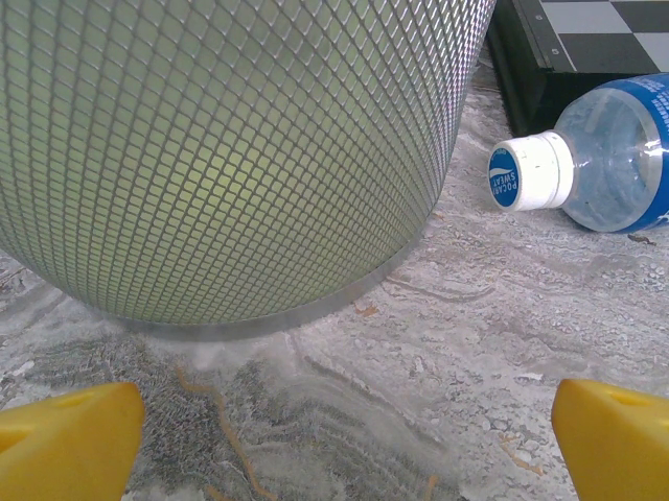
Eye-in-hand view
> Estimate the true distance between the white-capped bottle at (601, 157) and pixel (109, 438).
177 mm
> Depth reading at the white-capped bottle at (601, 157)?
152 mm
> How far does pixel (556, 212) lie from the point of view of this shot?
199 mm
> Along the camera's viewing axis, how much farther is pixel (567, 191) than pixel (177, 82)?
82 mm
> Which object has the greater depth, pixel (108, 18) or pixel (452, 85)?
pixel (452, 85)
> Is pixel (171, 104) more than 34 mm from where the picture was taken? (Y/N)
Y
